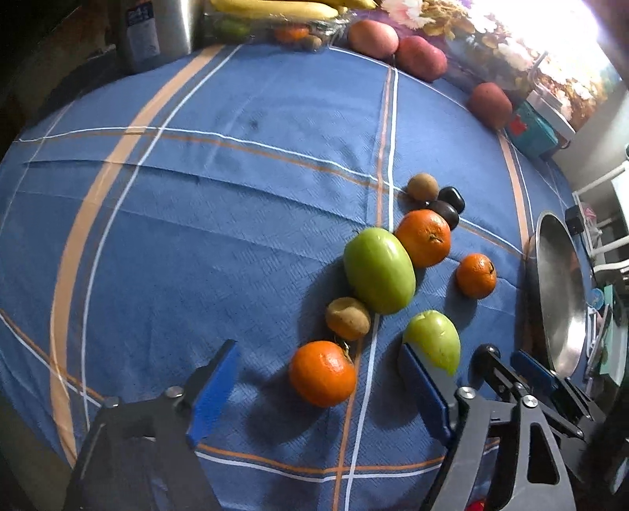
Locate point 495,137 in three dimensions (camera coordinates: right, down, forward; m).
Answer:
(0.277, -0.218, 0.253)

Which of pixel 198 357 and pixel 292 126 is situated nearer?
pixel 198 357

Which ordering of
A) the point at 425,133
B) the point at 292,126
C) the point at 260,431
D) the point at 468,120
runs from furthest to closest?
1. the point at 468,120
2. the point at 425,133
3. the point at 292,126
4. the point at 260,431

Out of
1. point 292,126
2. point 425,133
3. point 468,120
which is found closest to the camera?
point 292,126

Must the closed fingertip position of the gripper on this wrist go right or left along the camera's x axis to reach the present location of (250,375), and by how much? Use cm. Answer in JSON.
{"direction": "left", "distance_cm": 3.9}

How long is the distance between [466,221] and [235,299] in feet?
0.668

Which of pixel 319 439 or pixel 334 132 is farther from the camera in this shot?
pixel 334 132

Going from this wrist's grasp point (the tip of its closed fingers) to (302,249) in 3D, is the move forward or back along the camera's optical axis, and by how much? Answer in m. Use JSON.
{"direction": "forward", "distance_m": 0.019}

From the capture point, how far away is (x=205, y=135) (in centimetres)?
15.1

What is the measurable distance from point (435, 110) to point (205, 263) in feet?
1.007

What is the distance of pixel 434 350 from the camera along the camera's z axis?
0.122 m

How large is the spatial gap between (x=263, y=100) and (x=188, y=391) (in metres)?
0.221

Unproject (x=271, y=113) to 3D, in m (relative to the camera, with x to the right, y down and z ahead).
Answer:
(-0.039, -0.138, 0.168)

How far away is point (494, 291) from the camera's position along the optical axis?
18.2 centimetres

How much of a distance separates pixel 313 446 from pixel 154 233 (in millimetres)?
170

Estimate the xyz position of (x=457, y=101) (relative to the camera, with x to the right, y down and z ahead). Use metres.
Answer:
(0.211, -0.267, 0.248)

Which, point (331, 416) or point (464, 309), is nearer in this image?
point (331, 416)

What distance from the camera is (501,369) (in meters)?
0.128

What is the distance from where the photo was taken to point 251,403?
123 mm

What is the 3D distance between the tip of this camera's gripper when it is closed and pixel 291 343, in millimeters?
17

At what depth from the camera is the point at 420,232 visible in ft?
0.458

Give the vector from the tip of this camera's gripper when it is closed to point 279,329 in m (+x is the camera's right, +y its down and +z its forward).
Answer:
(-0.022, -0.004, 0.006)

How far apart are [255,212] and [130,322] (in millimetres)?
109

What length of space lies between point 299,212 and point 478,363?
18.4 cm

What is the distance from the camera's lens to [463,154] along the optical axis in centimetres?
21.3

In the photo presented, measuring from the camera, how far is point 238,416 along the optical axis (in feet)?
0.392

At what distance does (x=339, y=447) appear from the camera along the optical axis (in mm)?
128
